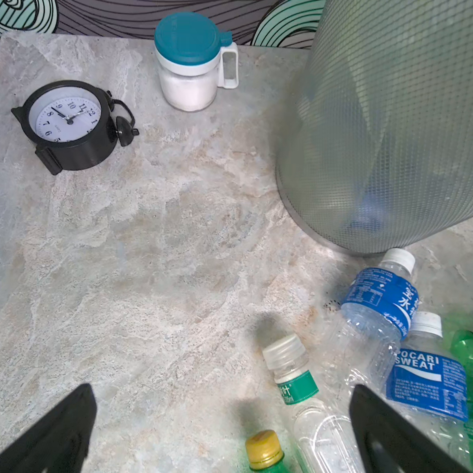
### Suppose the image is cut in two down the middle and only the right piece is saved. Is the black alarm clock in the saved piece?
no

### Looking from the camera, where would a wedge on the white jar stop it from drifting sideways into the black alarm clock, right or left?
left

